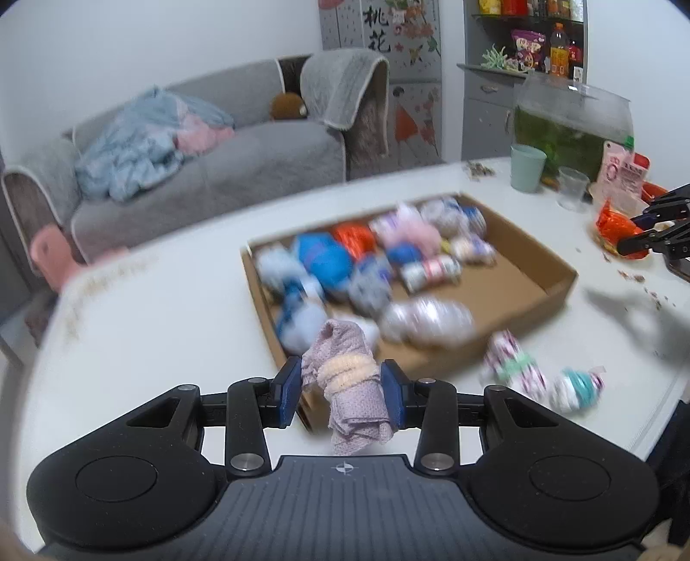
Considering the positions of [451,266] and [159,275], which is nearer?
[451,266]

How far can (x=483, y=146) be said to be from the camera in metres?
1.416

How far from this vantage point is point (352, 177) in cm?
135.0

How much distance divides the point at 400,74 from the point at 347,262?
4.760 feet

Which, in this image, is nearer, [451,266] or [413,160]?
[451,266]

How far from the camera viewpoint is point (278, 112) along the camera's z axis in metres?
1.420

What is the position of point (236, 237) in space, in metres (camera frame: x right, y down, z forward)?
(-0.172, -0.086, 0.486)

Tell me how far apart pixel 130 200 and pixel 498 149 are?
1.615 m

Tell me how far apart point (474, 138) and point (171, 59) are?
163.5 cm

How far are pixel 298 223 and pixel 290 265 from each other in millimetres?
188

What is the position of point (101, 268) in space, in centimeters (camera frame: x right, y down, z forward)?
(-44.1, -4.3, 46.4)

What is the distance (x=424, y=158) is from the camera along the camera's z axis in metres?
1.680

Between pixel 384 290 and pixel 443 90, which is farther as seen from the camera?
pixel 443 90

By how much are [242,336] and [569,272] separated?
36.6 centimetres

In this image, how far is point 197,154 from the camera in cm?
115.9

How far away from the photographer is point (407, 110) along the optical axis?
1.456 m

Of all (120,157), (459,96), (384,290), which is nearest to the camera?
(384,290)

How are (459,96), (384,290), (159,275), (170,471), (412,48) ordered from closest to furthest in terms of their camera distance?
(170,471) < (384,290) < (159,275) < (412,48) < (459,96)

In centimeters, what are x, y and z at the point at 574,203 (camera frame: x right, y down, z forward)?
(43.8, -17.2, 49.1)

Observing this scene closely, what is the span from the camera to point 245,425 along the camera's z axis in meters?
0.079

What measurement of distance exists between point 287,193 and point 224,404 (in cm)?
121.4

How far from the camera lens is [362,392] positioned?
5.54 inches

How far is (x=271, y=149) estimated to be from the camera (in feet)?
3.701
